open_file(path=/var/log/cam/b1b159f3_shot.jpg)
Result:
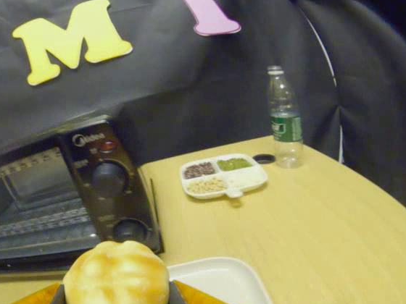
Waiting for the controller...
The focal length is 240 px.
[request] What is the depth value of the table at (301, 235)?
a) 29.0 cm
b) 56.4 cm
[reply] a
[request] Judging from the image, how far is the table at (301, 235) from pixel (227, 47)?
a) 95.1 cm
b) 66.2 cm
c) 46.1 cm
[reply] b
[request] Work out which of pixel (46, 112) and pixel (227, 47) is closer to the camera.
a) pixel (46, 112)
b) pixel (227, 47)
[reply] a
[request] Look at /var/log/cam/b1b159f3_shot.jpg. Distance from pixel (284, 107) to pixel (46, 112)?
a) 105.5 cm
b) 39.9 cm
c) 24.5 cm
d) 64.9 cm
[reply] d
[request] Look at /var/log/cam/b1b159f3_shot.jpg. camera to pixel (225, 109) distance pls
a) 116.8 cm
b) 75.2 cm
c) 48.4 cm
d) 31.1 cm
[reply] b
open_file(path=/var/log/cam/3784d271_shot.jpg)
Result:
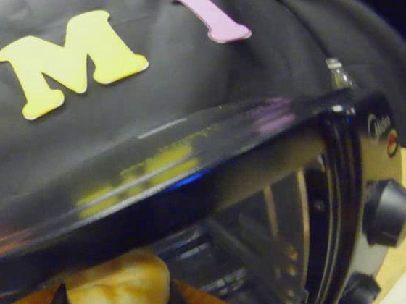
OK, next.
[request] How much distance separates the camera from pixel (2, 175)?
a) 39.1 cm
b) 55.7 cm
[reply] a
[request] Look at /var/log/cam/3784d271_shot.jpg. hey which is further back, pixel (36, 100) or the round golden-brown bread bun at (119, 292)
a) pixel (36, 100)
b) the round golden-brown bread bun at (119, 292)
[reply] a
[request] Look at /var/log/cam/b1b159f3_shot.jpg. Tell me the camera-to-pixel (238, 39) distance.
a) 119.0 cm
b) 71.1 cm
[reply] b
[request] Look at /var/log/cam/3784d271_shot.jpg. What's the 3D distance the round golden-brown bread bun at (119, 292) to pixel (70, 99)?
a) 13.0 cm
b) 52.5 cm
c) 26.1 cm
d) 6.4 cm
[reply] b
